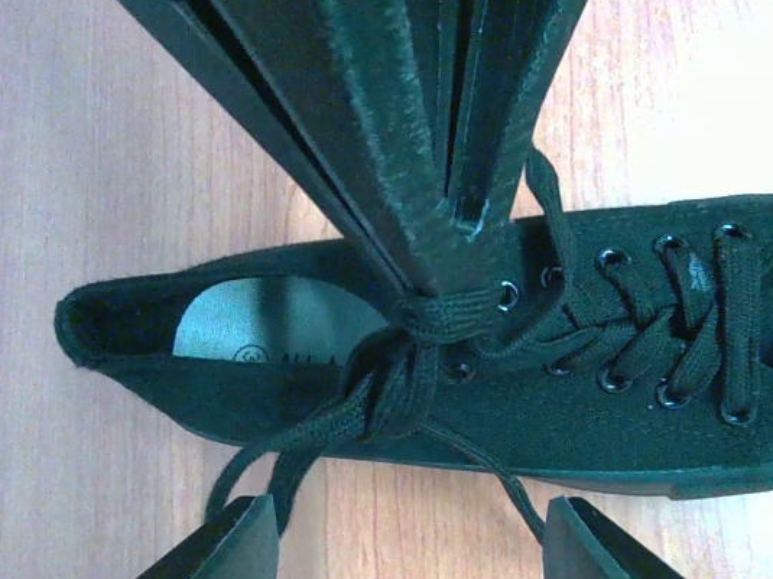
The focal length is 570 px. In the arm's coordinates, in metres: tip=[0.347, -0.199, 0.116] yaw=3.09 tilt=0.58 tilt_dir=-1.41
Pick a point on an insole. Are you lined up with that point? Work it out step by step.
Insole: at (240, 319)
Spot straight below the gripper: (446, 476)
Error right in the picture ≈ -0.071 m
Error up in the picture ≈ 0.050 m
Picture right, in the arm's axes = (cos(yaw), sin(yaw)) = (cos(3.09), sin(3.09)) = (-0.999, 0.052)
Picture up, in the arm's axes = (-sin(yaw), cos(yaw)) = (-0.052, -0.999)
Move = error right × picture right + error up × picture up = -0.071 × (-0.999, 0.052) + 0.050 × (-0.052, -0.999) = (0.068, -0.054) m
New position = tip + move = (0.347, -0.199) + (0.068, -0.054) = (0.415, -0.253) m
Length of the move = √(0.068² + (-0.054)²) = 0.087 m
Lined up (within 0.02 m)? 0.087 ≥ 0.02, so no
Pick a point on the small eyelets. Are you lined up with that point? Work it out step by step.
Small eyelets: at (611, 257)
Spot straight below the gripper: (446, 476)
Error right in the picture ≈ 0.047 m
Error up in the picture ≈ 0.061 m
Picture right, in the arm's axes = (cos(yaw), sin(yaw)) = (cos(3.09), sin(3.09)) = (-0.999, 0.052)
Picture up, in the arm's axes = (-sin(yaw), cos(yaw)) = (-0.052, -0.999)
Move = error right × picture right + error up × picture up = 0.047 × (-0.999, 0.052) + 0.061 × (-0.052, -0.999) = (-0.050, -0.058) m
New position = tip + move = (0.347, -0.199) + (-0.050, -0.058) = (0.297, -0.257) m
Length of the move = √((-0.050)² + (-0.058)²) = 0.077 m
Lined up (within 0.02 m)? 0.077 ≥ 0.02, so no
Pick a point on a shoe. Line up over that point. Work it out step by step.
Shoe: at (630, 442)
Spot straight below the gripper: (446, 476)
Error right in the picture ≈ 0.053 m
Error up in the picture ≈ 0.011 m
Picture right, in the arm's axes = (cos(yaw), sin(yaw)) = (cos(3.09), sin(3.09)) = (-0.999, 0.052)
Picture up, in the arm's axes = (-sin(yaw), cos(yaw)) = (-0.052, -0.999)
Move = error right × picture right + error up × picture up = 0.053 × (-0.999, 0.052) + 0.011 × (-0.052, -0.999) = (-0.054, -0.008) m
New position = tip + move = (0.347, -0.199) + (-0.054, -0.008) = (0.293, -0.207) m
Length of the move = √((-0.054)² + (-0.008)²) = 0.055 m
Lined up to begin with (within 0.02 m)? 0.055 ≥ 0.02, so no
